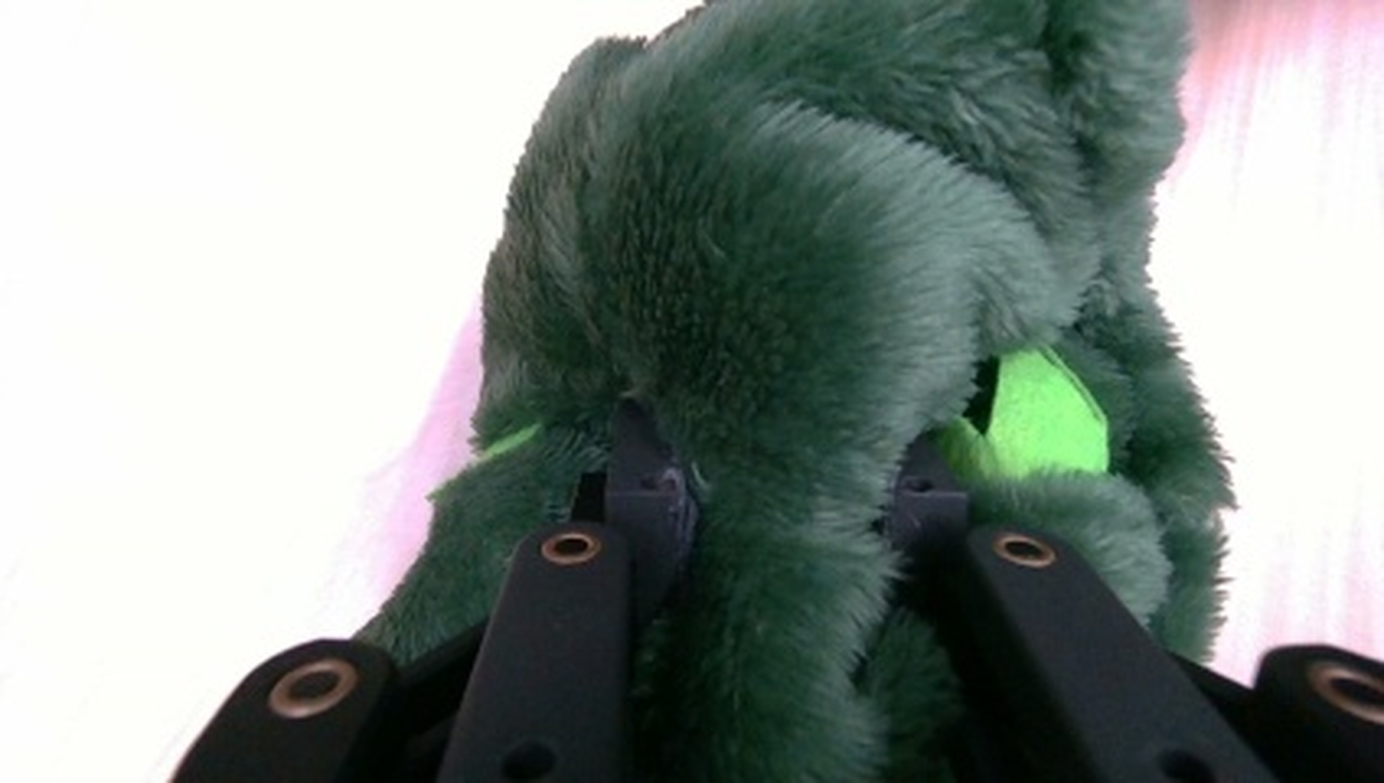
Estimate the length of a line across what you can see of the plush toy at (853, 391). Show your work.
Real size ≈ 10.4 cm
Endpoints: (484, 391), (1193, 391)
Size in pixels = 1193 - 484 = 709 px
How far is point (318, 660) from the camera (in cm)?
6.1
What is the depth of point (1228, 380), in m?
0.17
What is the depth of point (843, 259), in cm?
7.4
